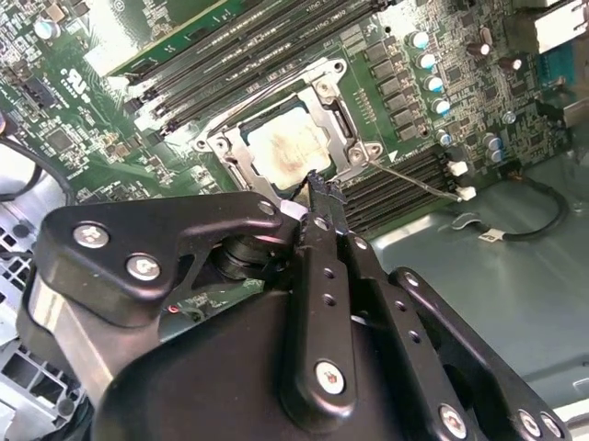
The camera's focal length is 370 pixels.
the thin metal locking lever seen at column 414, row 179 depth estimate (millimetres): 240
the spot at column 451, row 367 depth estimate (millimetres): 99
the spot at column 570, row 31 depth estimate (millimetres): 175
